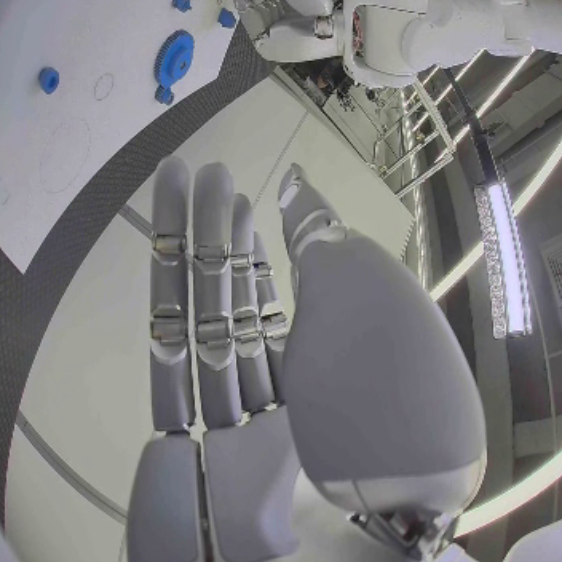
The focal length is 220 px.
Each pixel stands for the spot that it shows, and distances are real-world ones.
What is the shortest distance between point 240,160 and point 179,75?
992mm

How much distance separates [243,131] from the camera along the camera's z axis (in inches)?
43.29

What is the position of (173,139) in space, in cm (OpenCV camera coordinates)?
(-21.2, -21.1, 35.5)

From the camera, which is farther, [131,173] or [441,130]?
[441,130]

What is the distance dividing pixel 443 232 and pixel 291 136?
2.260 meters

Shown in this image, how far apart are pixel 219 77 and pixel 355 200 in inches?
41.28

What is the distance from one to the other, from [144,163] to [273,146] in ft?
3.324

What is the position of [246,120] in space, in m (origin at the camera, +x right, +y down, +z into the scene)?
(-0.212, -0.717, 1.087)

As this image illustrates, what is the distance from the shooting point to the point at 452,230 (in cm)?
206.2

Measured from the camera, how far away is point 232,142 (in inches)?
42.87

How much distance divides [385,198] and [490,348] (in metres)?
1.500

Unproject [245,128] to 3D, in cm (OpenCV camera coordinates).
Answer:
(-22.0, -68.1, 109.9)

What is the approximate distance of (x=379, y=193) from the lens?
121.9cm

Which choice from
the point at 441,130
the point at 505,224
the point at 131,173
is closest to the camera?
the point at 131,173

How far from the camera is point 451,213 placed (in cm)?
215.9

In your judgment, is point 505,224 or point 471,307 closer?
point 505,224

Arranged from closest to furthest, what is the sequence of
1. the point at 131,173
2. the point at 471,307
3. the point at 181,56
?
the point at 181,56, the point at 131,173, the point at 471,307

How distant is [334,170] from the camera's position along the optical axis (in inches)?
46.89

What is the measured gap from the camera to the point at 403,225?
125.6 centimetres

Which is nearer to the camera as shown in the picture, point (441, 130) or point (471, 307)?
point (441, 130)

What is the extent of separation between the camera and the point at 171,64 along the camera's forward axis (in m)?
0.186

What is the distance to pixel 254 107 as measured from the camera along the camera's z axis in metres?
1.079

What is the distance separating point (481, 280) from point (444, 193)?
1.302 meters
